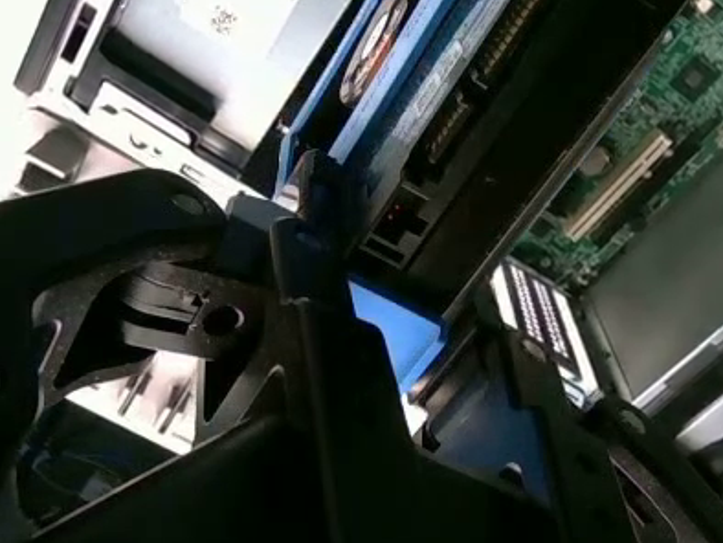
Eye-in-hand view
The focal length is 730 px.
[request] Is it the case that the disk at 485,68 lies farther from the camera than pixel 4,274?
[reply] yes
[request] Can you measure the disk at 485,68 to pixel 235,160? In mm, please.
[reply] 222 mm
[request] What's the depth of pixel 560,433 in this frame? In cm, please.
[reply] 10.1 cm
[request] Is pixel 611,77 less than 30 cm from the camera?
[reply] yes
